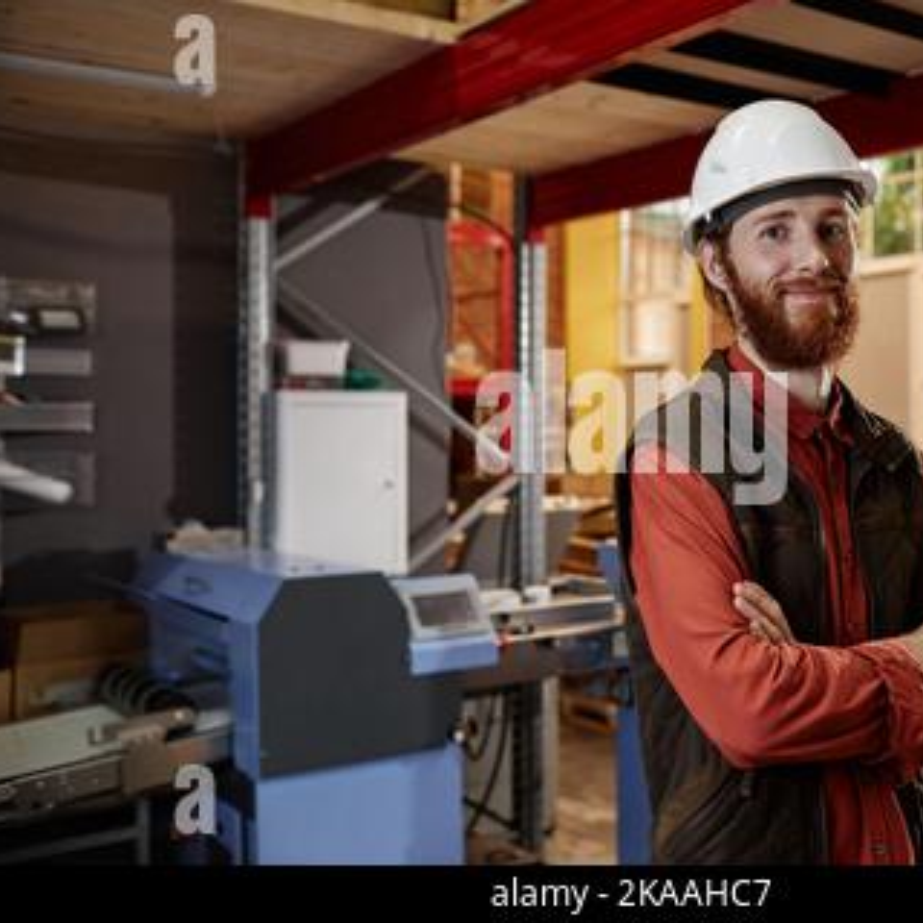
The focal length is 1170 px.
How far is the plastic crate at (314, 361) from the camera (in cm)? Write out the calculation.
Edges: (282, 357), (348, 360)
Actual size ≈ 20.1 cm
Size in pixels = √((348 - 282)² + (360 - 357)²) = 66 px
Distance = focal length × actual size / size in pixels = 1170 × 20.1 / 66 = 356.3 cm
